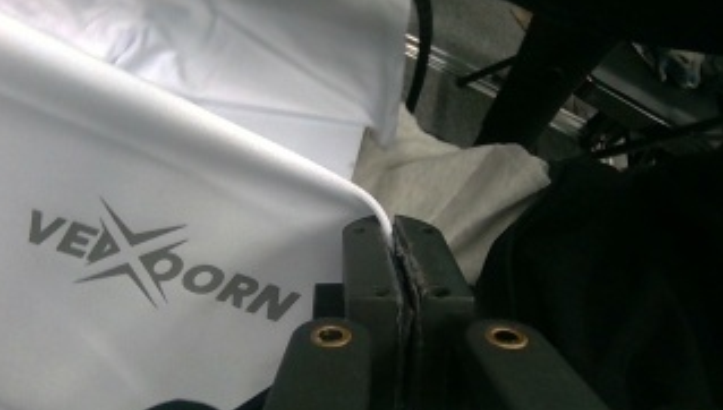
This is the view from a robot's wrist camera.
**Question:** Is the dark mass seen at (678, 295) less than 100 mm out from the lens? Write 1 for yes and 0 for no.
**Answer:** 0

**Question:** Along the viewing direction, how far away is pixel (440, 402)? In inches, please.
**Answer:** 3.2

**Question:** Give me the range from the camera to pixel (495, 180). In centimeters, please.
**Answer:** 32.9

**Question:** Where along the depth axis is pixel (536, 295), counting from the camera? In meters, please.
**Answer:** 0.257

